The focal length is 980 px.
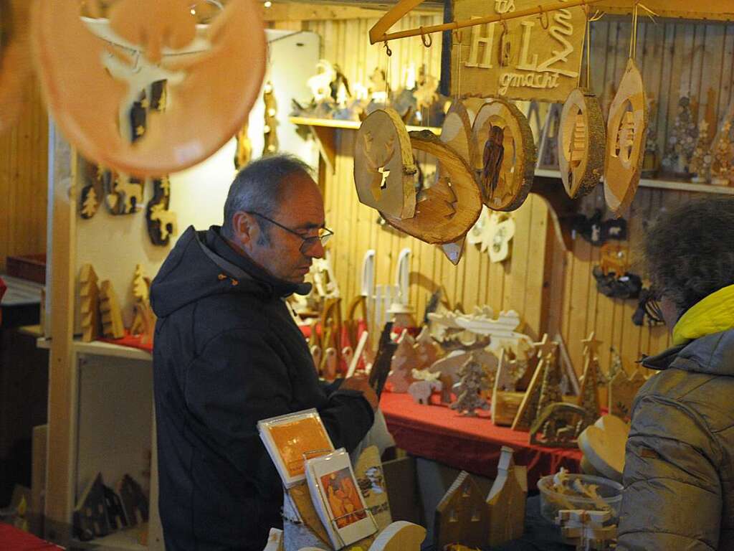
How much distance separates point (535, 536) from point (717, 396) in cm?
85

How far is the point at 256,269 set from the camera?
8.13 feet

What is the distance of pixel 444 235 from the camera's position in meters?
2.04

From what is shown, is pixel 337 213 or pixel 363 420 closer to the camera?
pixel 363 420

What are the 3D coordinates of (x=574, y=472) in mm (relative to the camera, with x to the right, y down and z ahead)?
(687, 652, 3232)

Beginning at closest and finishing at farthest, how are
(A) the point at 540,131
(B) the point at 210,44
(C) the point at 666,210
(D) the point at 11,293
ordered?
(B) the point at 210,44 → (C) the point at 666,210 → (A) the point at 540,131 → (D) the point at 11,293

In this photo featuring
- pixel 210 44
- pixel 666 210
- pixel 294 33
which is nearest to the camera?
pixel 210 44

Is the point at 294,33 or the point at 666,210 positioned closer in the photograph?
the point at 666,210

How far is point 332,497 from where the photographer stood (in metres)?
1.76

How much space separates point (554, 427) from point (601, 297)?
0.71m

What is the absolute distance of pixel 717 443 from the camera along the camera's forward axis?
164cm

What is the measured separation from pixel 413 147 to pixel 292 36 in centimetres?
260

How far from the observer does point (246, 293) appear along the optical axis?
243cm

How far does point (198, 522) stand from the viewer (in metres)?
2.38

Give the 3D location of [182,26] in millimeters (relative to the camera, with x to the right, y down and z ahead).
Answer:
(-180, -242, 950)

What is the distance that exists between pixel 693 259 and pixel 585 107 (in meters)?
0.37

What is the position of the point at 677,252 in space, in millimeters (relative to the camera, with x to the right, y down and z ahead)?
(581, -42, 1825)

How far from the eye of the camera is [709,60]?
343 centimetres

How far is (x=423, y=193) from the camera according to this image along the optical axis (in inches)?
82.3

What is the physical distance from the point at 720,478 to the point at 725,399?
0.43 ft

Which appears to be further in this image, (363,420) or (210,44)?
(363,420)

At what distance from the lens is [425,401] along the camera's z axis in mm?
3795

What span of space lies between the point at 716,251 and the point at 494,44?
704 mm
